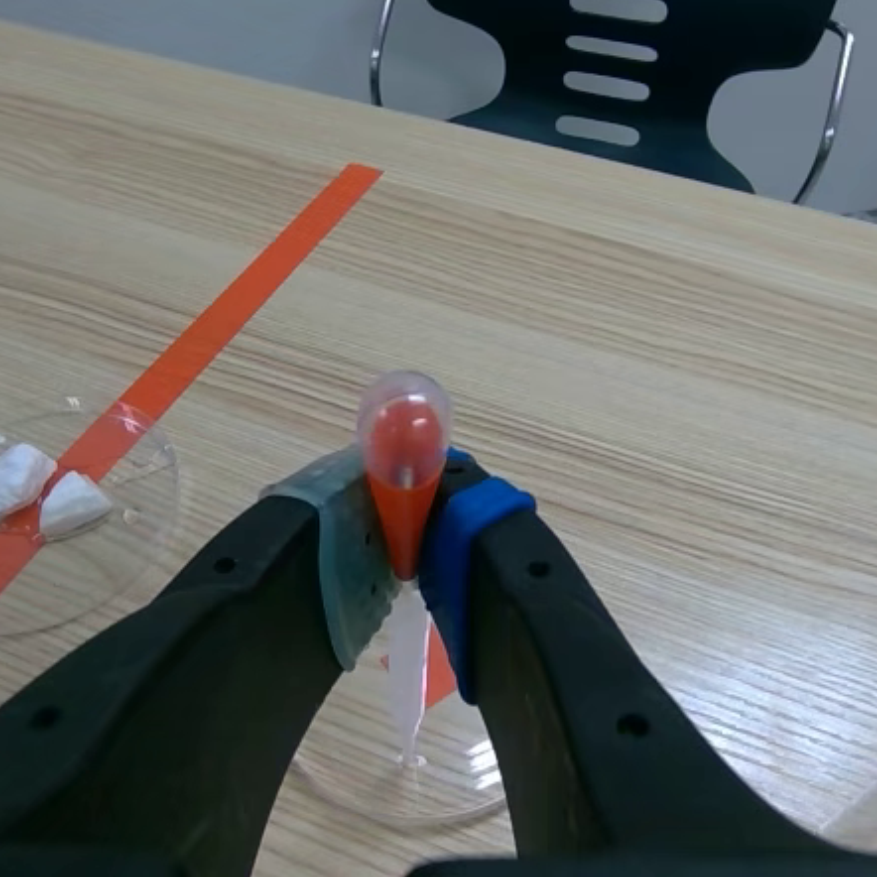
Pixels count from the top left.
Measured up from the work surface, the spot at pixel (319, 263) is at 0.0 cm.
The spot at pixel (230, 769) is 12.8 cm above the work surface.
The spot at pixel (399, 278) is 0.0 cm above the work surface.
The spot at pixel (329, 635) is 11.5 cm above the work surface.
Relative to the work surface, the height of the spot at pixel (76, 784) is 15.2 cm.
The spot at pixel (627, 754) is 15.1 cm above the work surface.
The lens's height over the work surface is 21.6 cm.
